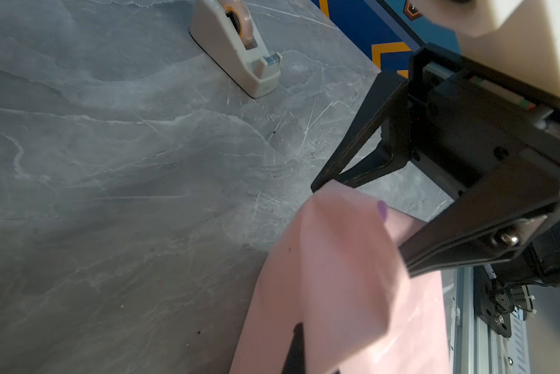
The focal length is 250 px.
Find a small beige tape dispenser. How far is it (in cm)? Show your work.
Location: (222, 28)
Edge pixels: (215, 61), (253, 23)
Span in pixels = sqrt((253 - 215)^2 + (61 - 23)^2) = 54 px
Actual span ≈ 6.3 cm
Distance = focal length * actual span / span in pixels = 250 * 6.3 / 54 = 29.2 cm
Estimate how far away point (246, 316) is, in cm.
20.9
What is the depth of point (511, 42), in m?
0.096
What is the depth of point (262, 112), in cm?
31.6
